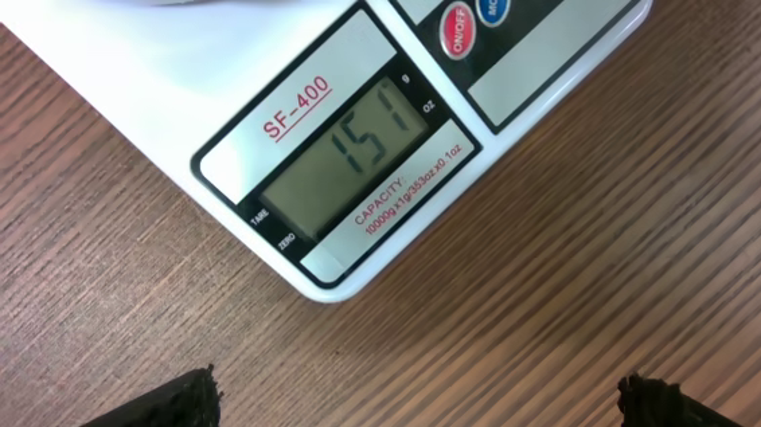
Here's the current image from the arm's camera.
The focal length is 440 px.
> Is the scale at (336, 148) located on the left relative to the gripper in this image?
Yes.
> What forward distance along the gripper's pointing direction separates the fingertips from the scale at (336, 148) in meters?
0.057 metres.
